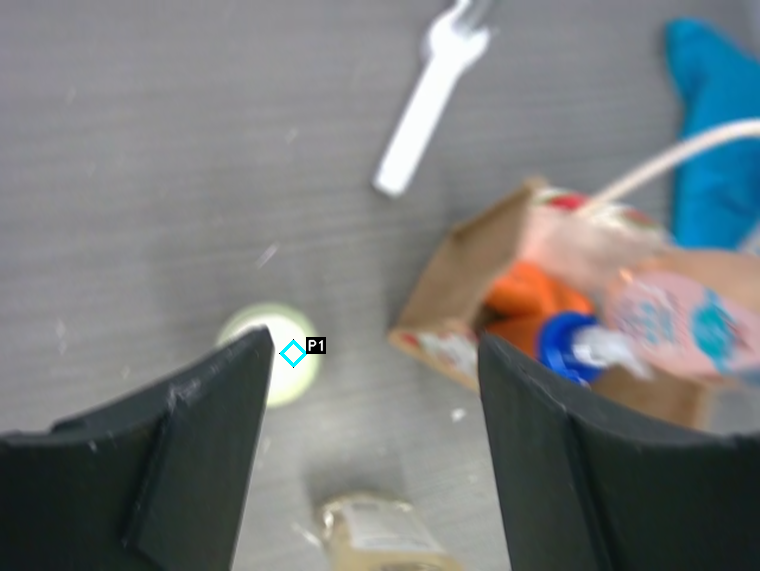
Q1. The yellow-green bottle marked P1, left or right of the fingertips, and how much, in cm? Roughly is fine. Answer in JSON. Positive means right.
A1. {"right_cm": -5}

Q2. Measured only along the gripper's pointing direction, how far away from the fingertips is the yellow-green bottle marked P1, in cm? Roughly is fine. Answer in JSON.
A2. {"answer_cm": 7}

